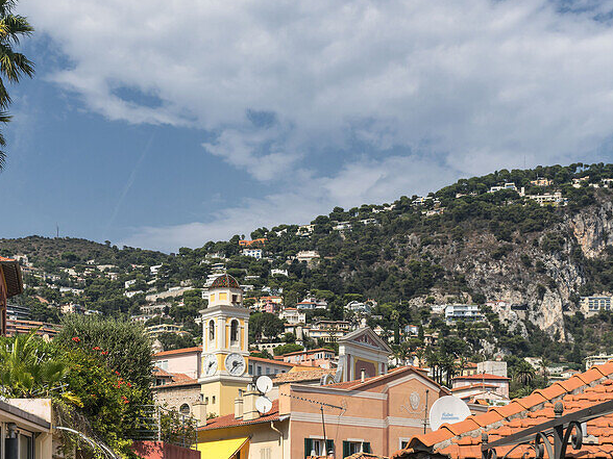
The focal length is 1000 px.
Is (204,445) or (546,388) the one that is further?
(204,445)

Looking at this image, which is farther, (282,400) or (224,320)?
(224,320)

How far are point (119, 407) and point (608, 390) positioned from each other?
549 inches

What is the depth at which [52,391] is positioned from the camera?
2022cm

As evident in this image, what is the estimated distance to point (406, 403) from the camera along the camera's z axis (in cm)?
4650

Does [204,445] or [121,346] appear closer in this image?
[121,346]

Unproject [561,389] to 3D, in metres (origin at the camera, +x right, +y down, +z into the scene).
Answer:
(2.96, 1.88, 11.87)

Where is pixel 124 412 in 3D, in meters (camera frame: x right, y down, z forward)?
(-4.53, 4.57, 24.49)

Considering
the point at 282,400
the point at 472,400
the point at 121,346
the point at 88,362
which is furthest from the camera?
the point at 472,400

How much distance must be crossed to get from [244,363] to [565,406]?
57419 millimetres

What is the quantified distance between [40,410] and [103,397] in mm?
4827

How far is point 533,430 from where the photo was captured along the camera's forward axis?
352 inches

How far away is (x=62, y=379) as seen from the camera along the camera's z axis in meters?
20.6

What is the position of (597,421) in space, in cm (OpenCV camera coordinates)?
(307, 203, 1077)

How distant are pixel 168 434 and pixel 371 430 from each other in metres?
19.4

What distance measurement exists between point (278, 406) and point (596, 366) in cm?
3240

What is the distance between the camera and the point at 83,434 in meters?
18.9

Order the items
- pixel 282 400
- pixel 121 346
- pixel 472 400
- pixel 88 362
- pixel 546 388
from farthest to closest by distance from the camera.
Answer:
pixel 472 400 → pixel 282 400 → pixel 121 346 → pixel 88 362 → pixel 546 388

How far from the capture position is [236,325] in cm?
7592

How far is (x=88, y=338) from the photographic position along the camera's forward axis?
34225mm

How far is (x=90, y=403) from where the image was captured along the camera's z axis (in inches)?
875

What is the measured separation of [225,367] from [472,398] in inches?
680

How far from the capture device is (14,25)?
30.1 m
